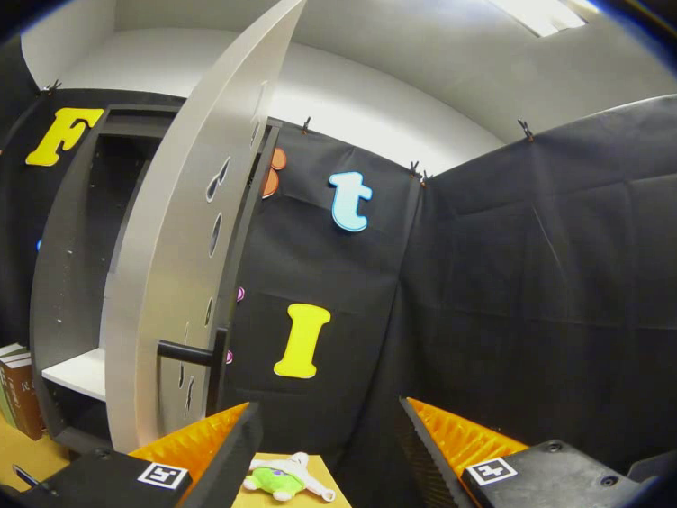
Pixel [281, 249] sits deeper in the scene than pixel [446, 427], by 0.910m.
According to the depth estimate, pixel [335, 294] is 1.104m from the camera.
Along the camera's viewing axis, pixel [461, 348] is 0.851m out.
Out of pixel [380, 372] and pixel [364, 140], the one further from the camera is pixel [364, 140].
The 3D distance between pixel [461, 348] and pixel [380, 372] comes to 0.422m.
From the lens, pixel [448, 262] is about 1.045m away.
